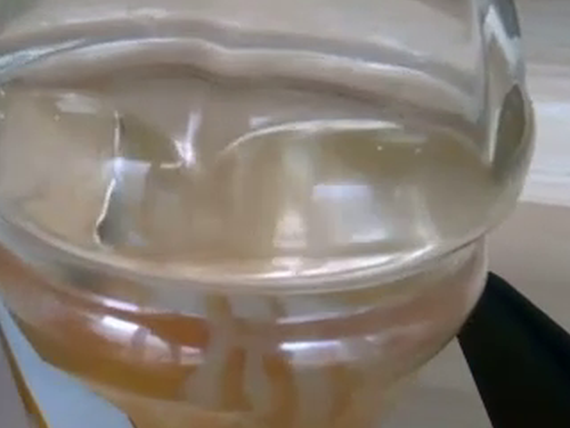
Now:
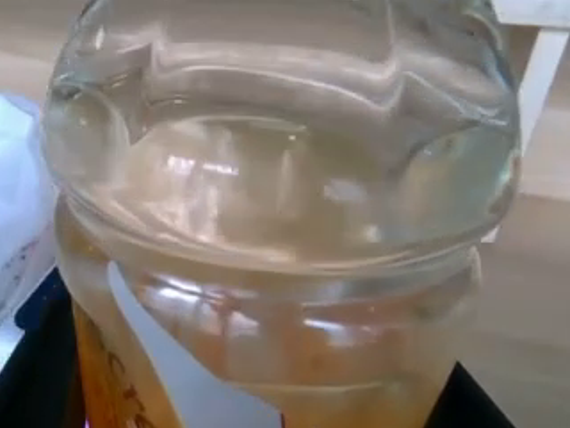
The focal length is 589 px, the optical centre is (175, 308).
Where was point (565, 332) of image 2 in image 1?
hidden
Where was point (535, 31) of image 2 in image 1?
out of view
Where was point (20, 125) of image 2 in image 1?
out of view
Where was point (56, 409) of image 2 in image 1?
on the gripper
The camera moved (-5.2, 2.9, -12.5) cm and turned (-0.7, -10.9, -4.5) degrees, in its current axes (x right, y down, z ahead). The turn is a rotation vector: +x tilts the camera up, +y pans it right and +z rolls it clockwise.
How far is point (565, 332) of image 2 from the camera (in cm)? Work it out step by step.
In image 1: hidden, so can't triangulate
Depth ≈ 37.6 cm
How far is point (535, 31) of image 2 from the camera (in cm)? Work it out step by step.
In image 1: out of view, so can't triangulate
Depth ≈ 39.8 cm
